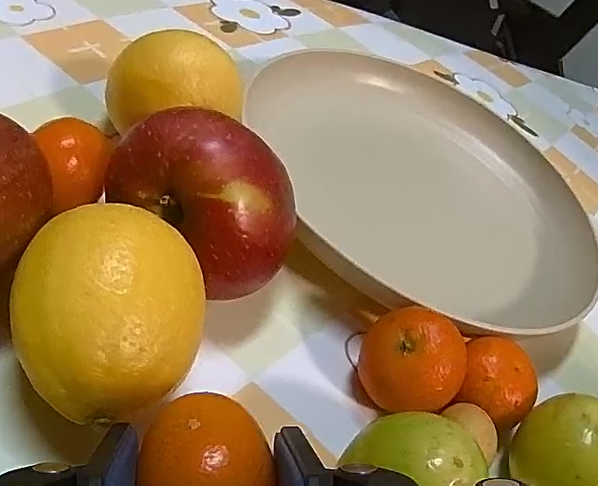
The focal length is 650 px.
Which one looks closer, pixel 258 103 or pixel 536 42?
pixel 258 103

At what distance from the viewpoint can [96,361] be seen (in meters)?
0.155

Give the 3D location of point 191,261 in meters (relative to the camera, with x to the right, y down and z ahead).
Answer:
(-0.030, 0.005, 0.183)

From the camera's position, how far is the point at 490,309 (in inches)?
11.25

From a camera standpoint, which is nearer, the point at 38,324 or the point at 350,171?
the point at 38,324

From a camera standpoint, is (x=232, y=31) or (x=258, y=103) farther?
(x=232, y=31)

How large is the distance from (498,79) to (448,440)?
404mm

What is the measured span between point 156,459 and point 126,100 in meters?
0.159

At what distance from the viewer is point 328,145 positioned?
327 millimetres

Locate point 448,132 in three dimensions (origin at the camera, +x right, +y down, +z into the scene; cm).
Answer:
(9.0, -6.6, 38.1)

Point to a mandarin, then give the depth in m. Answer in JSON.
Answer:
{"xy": [205, 474], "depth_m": 0.135}

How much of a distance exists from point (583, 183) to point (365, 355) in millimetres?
289

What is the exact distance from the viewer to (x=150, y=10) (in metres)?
0.382

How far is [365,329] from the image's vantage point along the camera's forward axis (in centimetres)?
25.6

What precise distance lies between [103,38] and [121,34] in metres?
0.013

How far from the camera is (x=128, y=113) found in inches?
9.95

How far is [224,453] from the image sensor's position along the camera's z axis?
5.44 inches

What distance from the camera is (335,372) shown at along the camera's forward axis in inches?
9.26
